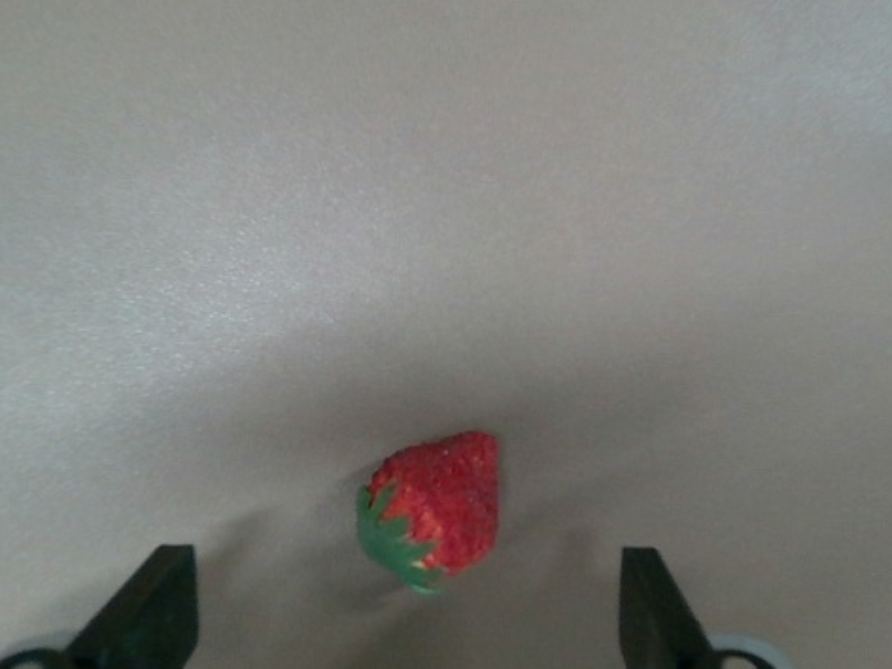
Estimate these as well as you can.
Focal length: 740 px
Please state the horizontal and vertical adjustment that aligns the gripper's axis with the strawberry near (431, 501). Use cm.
Right: 0.5cm, then up: 1.0cm.
